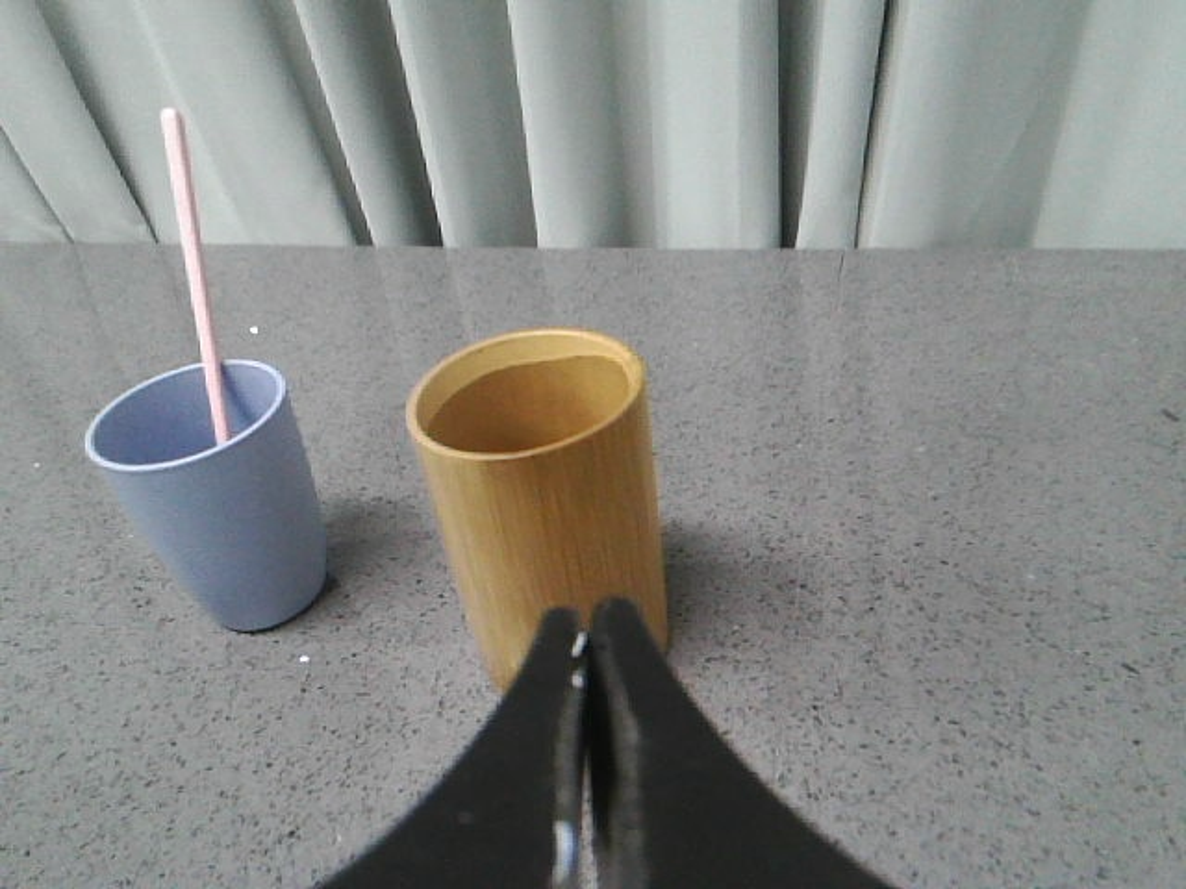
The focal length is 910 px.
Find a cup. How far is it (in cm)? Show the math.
Position in the image: (228, 513)
Opposite edges: (159, 376), (309, 604)
Span in the image = sqrt((309 - 159)**2 + (604 - 376)**2) = 273 px
Real span ~ 11.9 cm
Distance from the camera = focal length * real span / span in the image = 910 * 11.9 / 273 = 39.7 cm
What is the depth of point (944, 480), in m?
0.44
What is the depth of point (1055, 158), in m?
0.61
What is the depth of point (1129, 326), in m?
0.53
